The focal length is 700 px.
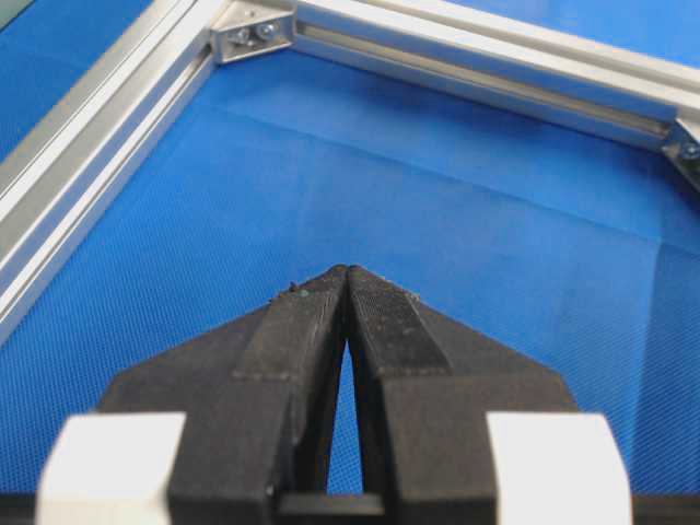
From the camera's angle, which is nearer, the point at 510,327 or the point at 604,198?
the point at 510,327

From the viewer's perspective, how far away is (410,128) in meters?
0.322

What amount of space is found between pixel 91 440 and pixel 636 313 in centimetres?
24.0

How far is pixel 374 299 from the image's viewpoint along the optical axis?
122mm

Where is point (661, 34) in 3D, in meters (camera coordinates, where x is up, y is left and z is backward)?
(0.125, -0.181, -0.387)

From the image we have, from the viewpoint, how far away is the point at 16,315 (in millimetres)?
242

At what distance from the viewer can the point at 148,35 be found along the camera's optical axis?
1.044 ft

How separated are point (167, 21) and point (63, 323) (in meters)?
0.158

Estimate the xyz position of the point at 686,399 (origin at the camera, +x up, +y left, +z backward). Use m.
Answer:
(-0.050, -0.122, -0.243)

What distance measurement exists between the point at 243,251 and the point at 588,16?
0.256 meters

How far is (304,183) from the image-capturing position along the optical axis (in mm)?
297

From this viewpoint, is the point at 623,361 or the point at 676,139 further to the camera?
the point at 676,139

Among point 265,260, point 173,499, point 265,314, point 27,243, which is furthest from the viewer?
point 265,260

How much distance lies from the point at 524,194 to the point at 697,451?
121mm

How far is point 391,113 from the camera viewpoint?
0.329 meters

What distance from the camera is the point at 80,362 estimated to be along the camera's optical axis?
239 mm

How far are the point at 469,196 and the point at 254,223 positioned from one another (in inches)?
3.63

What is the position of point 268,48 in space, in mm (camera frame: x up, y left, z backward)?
(105, 35, -349)

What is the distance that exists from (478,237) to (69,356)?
161 mm

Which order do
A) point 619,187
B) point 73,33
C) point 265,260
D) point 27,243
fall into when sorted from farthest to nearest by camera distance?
point 73,33
point 619,187
point 265,260
point 27,243

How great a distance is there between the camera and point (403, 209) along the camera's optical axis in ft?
0.953

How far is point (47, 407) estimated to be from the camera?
0.228 meters

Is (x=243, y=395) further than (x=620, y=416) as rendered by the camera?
No
